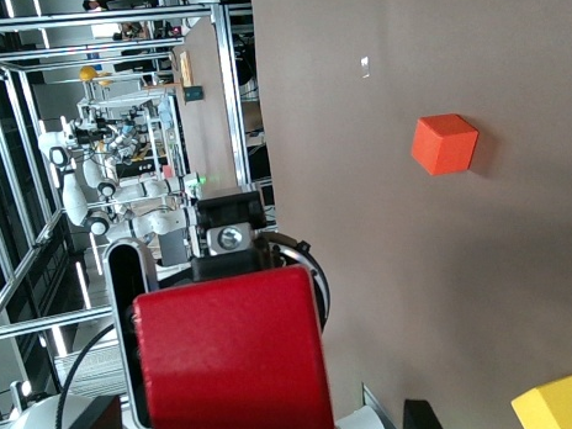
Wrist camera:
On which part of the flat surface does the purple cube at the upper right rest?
The cube is orange-red, not purple.
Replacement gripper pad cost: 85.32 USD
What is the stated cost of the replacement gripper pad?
The replacement gripper pad costs 85.32 USD.
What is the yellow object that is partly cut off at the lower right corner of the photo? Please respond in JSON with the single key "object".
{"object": "block"}
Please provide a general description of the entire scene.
The photo shows a plain brownish-grey surface with brightly coloured blocks on it, seen from a camera mounted close to a gripper. A large red object fills the lower centre of the view. At the left, white robot arms stand among metal frames in what appears to be a laboratory or workshop.
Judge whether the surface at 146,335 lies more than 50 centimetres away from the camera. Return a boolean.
False
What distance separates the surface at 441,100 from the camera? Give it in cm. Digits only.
57.2
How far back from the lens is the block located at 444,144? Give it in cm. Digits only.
51.2
